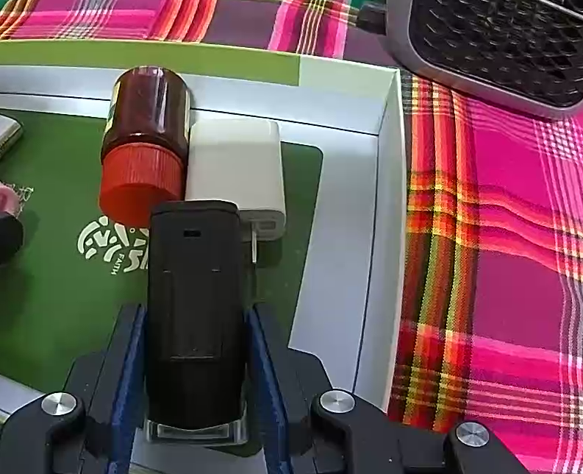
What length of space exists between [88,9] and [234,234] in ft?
0.686

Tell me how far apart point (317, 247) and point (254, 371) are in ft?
0.204

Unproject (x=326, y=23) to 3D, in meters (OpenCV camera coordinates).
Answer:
(0.023, -0.112, 0.224)

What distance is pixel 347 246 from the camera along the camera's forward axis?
15.6 cm

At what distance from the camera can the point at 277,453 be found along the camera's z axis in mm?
75

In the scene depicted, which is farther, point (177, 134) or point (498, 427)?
point (177, 134)

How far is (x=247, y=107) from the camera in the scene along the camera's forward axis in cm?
18.1

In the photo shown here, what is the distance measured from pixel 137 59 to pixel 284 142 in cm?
7.0

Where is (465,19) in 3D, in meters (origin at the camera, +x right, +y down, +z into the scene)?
(0.079, -0.089, 0.168)

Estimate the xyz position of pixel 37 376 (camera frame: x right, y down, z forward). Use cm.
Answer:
(-7.8, 4.6, 12.3)

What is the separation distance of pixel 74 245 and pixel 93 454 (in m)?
0.099

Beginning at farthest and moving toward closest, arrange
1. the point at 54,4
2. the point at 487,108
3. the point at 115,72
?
the point at 54,4
the point at 487,108
the point at 115,72

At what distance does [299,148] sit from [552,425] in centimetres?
14.2

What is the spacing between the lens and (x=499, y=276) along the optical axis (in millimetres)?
155

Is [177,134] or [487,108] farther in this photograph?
[487,108]

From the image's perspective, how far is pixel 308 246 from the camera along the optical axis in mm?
155

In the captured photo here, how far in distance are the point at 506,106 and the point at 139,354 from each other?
0.201m

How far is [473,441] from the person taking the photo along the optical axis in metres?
0.073

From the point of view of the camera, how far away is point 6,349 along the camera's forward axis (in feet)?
0.412

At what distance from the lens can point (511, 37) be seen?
6.55 inches

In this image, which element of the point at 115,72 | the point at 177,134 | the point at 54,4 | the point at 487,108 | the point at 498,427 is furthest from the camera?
the point at 54,4

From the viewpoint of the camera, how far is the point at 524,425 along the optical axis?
126 mm
